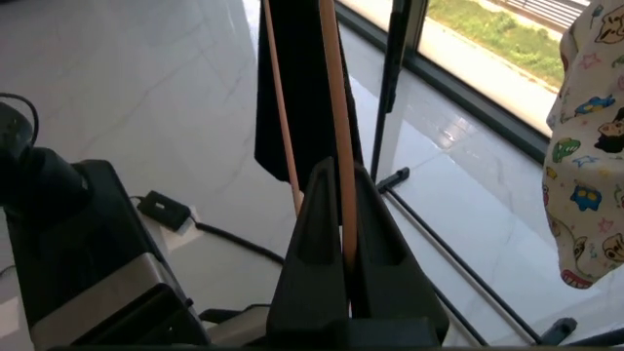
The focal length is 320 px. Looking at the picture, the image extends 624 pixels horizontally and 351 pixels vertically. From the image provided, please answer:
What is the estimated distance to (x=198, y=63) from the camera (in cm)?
188.7

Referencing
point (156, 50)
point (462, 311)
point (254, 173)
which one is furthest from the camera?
point (156, 50)

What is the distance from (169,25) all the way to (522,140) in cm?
222.1

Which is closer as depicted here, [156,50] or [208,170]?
[208,170]

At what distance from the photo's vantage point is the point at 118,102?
173.1cm

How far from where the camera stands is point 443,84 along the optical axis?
4.628 feet

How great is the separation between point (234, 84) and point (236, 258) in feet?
3.279

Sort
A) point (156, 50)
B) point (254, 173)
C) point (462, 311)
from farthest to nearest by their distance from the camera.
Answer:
point (156, 50) > point (254, 173) > point (462, 311)

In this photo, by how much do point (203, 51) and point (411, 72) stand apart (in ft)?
4.160

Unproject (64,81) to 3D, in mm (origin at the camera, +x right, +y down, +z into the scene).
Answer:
(-1478, -573, 1863)

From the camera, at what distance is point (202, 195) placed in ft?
4.537

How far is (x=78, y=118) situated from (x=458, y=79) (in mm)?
1941

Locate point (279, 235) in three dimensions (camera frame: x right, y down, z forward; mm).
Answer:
(-125, 235, 1264)

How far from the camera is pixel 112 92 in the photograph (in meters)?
1.786

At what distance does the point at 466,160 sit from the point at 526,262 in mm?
433

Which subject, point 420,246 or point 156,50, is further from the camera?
point 156,50

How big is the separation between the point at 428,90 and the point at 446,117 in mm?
192

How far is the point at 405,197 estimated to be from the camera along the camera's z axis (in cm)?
123.4

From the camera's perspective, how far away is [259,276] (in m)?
1.186

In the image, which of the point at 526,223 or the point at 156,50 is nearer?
the point at 526,223

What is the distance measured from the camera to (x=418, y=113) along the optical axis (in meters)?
1.445

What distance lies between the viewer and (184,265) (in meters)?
1.244

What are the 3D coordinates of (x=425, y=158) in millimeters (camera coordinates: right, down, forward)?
(478, -76, 1312)
